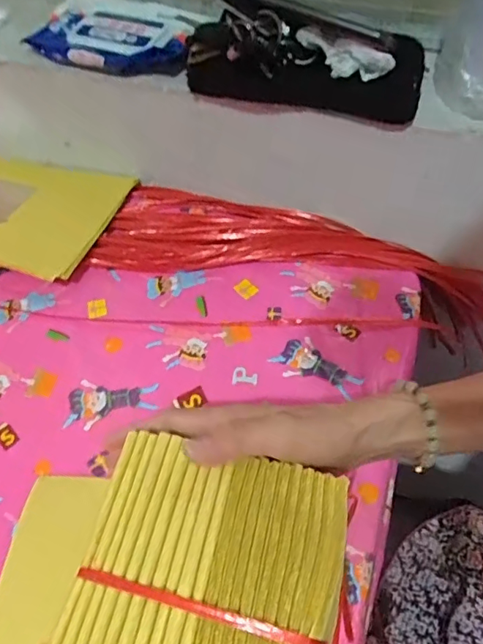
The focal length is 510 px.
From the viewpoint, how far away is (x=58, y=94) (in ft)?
1.774

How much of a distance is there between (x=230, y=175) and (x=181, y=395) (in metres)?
0.242

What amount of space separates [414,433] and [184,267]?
29.1 cm

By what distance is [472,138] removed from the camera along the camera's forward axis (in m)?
0.422

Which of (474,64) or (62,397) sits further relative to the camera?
(62,397)

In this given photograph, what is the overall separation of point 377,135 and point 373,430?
26.7 centimetres

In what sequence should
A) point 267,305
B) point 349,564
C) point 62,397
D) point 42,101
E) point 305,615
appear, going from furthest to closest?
point 42,101 → point 267,305 → point 62,397 → point 349,564 → point 305,615

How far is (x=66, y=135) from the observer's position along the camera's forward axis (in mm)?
582

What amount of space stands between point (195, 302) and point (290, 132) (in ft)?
0.597

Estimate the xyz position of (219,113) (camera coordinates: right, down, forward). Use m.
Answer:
(-0.020, -0.194, 0.482)

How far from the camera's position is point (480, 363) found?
58.7 cm

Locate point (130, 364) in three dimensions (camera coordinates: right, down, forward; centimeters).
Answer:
(-10.1, 3.9, 46.7)

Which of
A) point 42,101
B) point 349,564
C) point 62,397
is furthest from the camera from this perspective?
point 42,101

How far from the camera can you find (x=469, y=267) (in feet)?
1.743

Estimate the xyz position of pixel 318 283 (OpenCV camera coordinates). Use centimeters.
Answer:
(7.6, -3.8, 50.5)

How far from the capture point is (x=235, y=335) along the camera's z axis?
47.4cm

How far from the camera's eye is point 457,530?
0.513 m

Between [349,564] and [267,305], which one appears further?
[267,305]

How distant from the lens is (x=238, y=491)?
27.2 cm

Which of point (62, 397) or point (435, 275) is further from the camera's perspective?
point (435, 275)

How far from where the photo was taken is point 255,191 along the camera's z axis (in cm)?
54.8

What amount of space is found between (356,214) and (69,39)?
33.1 cm

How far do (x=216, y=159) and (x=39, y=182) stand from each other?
220mm
